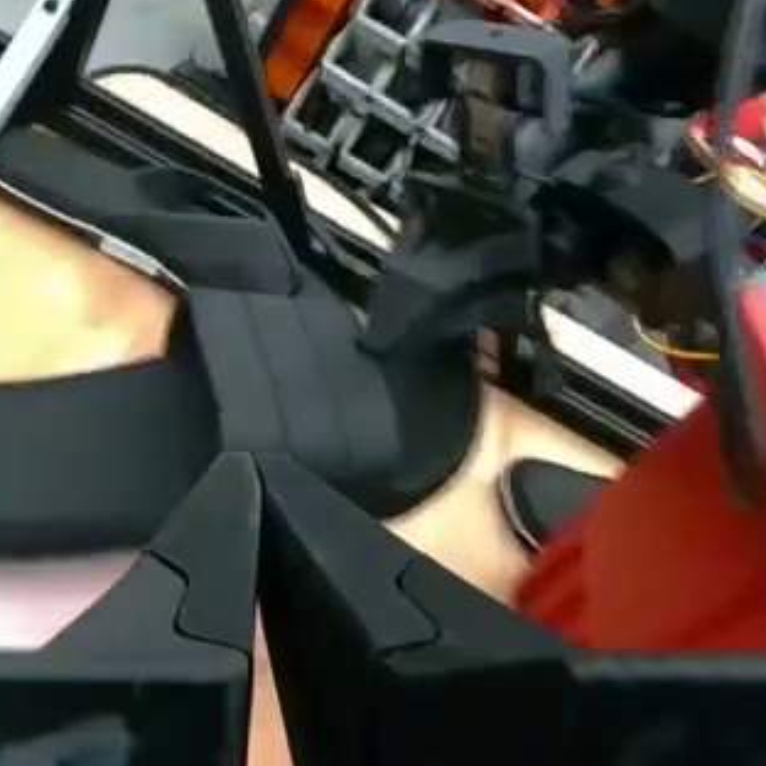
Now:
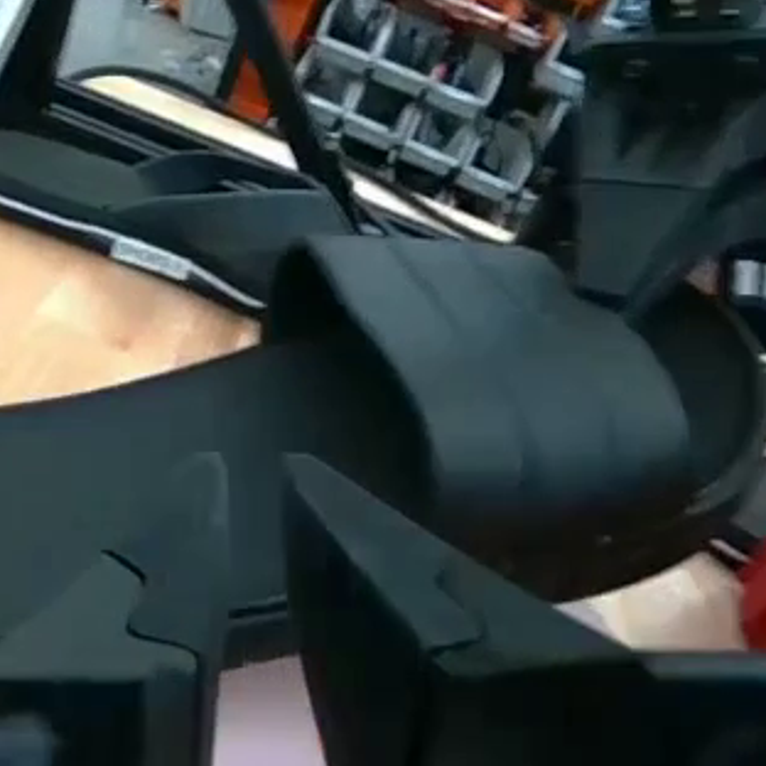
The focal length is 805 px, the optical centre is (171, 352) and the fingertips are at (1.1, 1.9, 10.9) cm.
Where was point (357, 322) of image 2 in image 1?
[202, 356]
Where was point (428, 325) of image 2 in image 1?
[247, 362]
